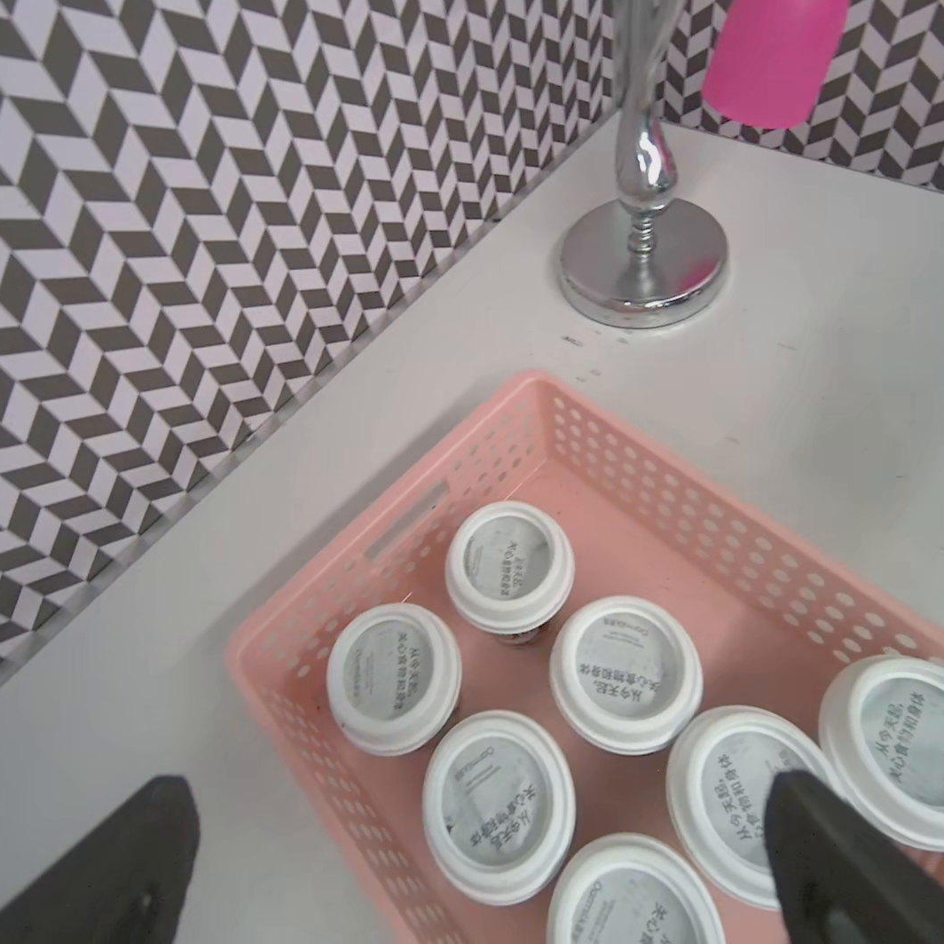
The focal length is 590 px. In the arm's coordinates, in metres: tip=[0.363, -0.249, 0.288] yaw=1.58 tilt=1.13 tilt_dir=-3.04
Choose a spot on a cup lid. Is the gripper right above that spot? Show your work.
Cup lid: at (497, 792)
Where the gripper would land: (543, 877)
Offset right in the picture ≈ -0.019 m
Offset up in the picture ≈ 0.031 m
Picture right, in the arm's axes = (cos(yaw), sin(yaw)) = (cos(1.58), sin(1.58)) = (-0.009, 1.000)
Picture up, in the arm's axes = (-sin(yaw), cos(yaw)) = (-1.000, -0.009)
Move = offset right · picture right + offset up · picture up = -0.019 · (-0.009, 1.000) + 0.031 · (-1.000, -0.009) = (-0.031, -0.019) m
Goal = tip + move = (0.363, -0.249) + (-0.031, -0.019) = (0.332, -0.268) m
Length of the move = √((-0.031)² + (-0.019)²) = 0.036 m
Lined up (within 0.02 m)? 0.036 ≥ 0.02, so no
